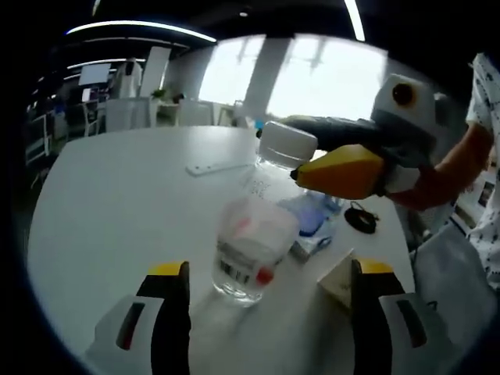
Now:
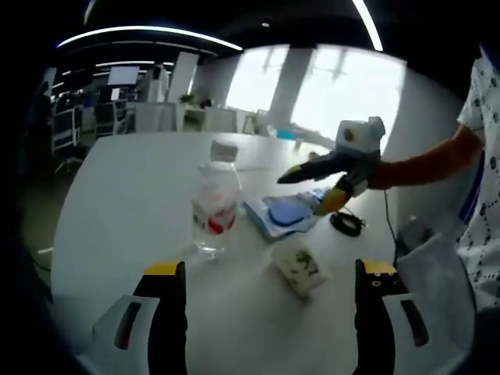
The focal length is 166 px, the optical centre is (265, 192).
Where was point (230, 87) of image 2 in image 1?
[203, 80]
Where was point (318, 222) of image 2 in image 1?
[336, 223]
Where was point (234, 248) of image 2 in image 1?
hidden
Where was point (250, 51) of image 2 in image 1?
[224, 43]
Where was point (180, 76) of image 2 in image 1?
[151, 72]
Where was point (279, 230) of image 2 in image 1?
[309, 242]
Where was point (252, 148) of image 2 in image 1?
[238, 140]
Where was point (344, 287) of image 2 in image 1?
hidden
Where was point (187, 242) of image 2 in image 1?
[202, 287]
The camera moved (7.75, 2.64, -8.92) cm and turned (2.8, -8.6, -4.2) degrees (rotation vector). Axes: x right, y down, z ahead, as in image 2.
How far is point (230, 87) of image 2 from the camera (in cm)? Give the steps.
In image 1: (203, 80)
Lens distortion: too large to triangulate
Estimated depth ≈ 373.2 cm
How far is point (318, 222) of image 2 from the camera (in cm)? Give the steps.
In image 1: (336, 223)
Lens distortion: too large to triangulate
Estimated depth ≈ 42.6 cm
